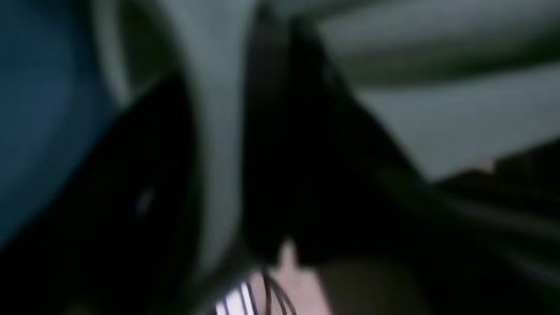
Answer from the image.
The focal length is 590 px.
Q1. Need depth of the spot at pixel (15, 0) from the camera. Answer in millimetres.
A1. Looks like 140 millimetres.

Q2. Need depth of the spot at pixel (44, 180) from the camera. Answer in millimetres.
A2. Looks like 147 millimetres.

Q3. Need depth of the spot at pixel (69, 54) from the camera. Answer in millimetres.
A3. Looks like 147 millimetres.

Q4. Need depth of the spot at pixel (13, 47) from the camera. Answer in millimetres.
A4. Looks like 141 millimetres.

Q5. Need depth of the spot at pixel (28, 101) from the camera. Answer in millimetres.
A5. Looks like 144 millimetres.

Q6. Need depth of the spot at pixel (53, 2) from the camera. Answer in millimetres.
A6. Looks like 144 millimetres.

